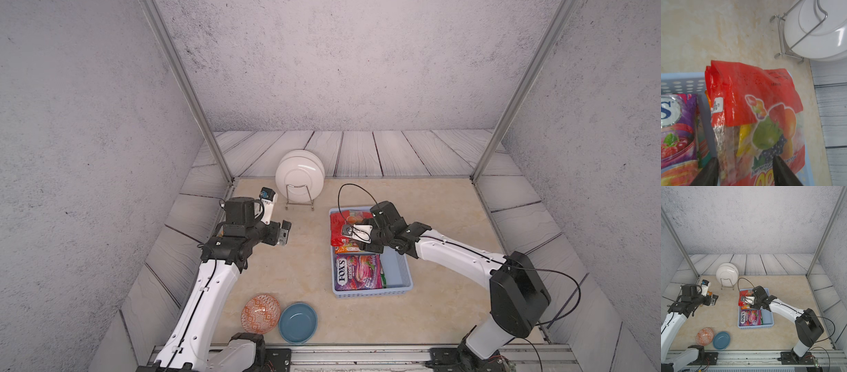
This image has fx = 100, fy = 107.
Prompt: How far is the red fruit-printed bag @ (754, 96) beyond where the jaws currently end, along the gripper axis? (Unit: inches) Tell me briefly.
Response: About 1.0 inches along the axis.

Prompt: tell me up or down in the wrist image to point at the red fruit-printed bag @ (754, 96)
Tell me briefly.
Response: Camera frame says up.

